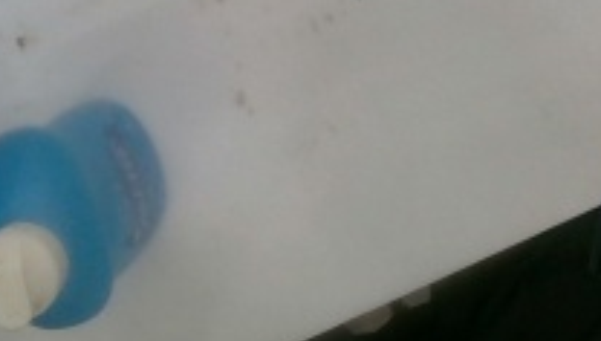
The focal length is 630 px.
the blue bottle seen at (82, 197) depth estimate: 9.7 in.
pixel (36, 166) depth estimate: 9.4 in.
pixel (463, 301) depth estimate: 23.3 in.
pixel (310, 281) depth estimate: 16.7 in.
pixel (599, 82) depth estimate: 16.2 in.
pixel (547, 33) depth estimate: 15.9 in.
